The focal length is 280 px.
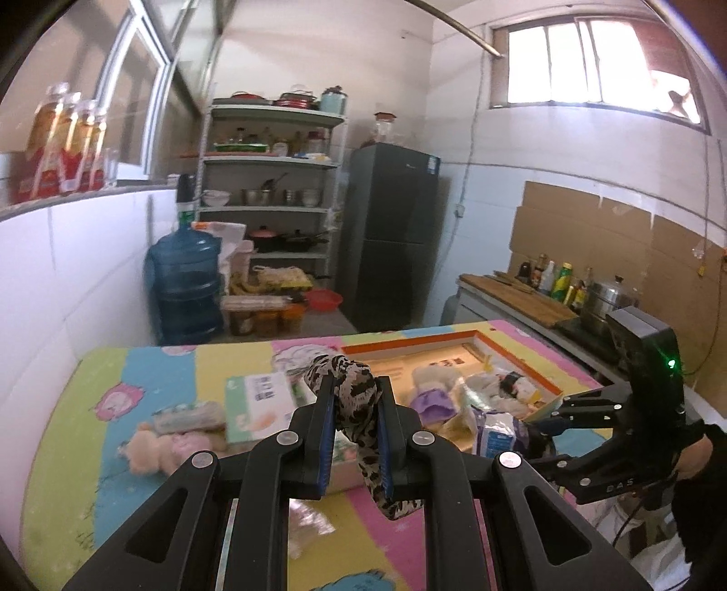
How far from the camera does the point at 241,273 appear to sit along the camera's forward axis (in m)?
1.346

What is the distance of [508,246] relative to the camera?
1.630 m

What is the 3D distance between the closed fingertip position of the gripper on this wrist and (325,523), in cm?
13.9

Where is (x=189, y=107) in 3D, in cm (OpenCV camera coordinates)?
(-114.5, -137.9, 126.0)

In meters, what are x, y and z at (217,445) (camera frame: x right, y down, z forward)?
(-0.137, 0.130, 0.225)

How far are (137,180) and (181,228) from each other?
0.867 ft

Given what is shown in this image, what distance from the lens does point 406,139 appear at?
2.243m

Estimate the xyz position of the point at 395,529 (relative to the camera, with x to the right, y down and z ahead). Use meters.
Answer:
(0.032, 0.191, 0.190)

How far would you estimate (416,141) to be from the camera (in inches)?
90.08

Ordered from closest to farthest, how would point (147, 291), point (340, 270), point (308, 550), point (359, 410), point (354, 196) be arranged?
point (359, 410)
point (308, 550)
point (147, 291)
point (354, 196)
point (340, 270)

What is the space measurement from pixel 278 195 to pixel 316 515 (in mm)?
2191

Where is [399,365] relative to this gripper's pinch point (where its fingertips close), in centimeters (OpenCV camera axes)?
(6.4, 5.1, 30.1)

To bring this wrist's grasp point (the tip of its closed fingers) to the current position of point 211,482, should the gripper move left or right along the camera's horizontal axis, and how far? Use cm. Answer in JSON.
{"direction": "left", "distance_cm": 3.8}

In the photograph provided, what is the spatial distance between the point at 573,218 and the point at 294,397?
1649 millimetres

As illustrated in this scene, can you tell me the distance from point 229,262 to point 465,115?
6.809 ft

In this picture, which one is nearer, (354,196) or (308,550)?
(308,550)

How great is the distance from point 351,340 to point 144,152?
42.92 inches

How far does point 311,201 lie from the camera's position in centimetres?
208.2

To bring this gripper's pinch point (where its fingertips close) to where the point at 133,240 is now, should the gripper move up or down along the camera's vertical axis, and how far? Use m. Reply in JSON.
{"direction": "up", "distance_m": 0.239}

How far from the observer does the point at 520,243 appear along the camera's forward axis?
151.9cm

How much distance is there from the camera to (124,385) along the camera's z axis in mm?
278

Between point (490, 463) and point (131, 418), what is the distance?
0.364 m

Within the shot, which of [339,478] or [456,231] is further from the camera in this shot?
[456,231]

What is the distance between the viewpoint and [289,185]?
2.016m

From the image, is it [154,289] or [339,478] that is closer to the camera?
[339,478]

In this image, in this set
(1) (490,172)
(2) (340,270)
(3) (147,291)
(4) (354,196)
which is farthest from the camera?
(2) (340,270)

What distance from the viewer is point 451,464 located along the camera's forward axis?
6.4 centimetres
